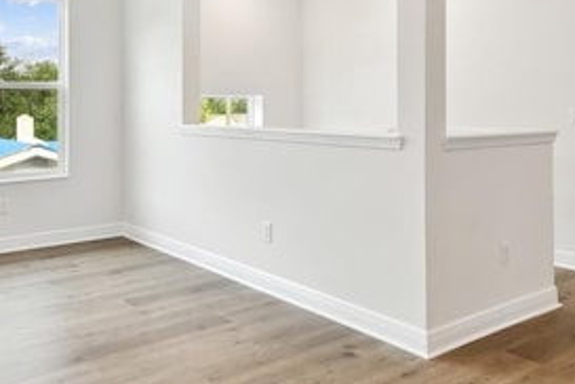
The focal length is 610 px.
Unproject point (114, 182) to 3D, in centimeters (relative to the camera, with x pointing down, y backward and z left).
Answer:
(-11, -562, 162)

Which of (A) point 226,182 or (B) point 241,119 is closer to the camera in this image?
(A) point 226,182

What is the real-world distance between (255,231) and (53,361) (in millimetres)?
1565

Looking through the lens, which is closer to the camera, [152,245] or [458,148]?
[458,148]

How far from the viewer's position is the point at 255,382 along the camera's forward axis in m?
2.83

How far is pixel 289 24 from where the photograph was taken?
21.9ft

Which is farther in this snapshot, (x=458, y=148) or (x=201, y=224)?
(x=201, y=224)

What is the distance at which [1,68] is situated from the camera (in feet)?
15.9

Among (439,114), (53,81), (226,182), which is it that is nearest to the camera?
(439,114)

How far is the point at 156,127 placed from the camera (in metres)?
5.12

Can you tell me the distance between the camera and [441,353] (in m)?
3.16

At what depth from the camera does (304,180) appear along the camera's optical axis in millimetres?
3737

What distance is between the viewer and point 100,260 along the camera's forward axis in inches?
189

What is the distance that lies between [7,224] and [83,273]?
3.50 feet

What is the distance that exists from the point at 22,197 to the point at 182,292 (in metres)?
1.95

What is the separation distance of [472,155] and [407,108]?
18.2 inches

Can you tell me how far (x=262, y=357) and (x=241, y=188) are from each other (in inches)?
56.1

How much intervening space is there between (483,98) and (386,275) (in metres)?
2.41

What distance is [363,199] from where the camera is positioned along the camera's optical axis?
3373 mm

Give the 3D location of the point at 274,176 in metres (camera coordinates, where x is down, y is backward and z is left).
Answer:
(-0.12, -3.94, 0.09)

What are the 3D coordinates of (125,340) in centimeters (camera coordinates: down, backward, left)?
(75, -327, 85)

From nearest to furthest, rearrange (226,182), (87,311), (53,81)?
(87,311)
(226,182)
(53,81)

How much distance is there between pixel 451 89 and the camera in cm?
528
